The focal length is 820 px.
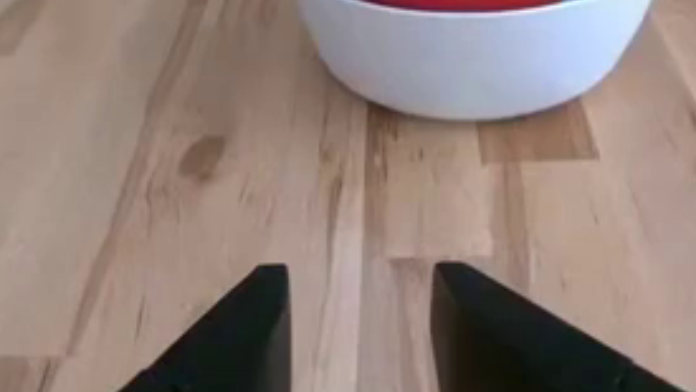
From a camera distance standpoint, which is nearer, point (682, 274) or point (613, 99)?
point (682, 274)

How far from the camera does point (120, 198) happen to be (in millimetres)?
319

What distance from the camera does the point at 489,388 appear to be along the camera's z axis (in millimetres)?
86

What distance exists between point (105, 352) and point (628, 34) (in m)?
0.222

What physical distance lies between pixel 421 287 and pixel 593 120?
115 millimetres

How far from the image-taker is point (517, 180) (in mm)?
313

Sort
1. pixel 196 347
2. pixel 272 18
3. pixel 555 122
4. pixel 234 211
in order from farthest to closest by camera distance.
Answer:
pixel 272 18
pixel 555 122
pixel 234 211
pixel 196 347

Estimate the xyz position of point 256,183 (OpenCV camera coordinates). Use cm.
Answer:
(-3.7, -0.5, 32.3)

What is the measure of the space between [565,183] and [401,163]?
0.204 ft

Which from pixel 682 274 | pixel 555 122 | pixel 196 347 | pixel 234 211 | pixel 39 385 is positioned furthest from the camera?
pixel 555 122

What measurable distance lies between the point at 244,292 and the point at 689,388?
186mm

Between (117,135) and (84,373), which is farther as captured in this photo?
(117,135)

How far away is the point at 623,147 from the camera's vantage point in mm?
325

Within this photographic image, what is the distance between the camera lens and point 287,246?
294 mm

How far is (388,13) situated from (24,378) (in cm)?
17.7

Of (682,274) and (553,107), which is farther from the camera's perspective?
(553,107)

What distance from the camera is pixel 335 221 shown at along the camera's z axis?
30.3 cm

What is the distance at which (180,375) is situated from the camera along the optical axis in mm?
73

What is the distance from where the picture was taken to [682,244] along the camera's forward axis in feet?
0.933

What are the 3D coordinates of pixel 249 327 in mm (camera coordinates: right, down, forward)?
(-10, 13, 84)

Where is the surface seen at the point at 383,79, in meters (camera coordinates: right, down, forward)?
(0.013, -0.047, 0.329)

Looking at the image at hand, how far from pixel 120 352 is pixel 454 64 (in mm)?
157

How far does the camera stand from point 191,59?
1.310ft
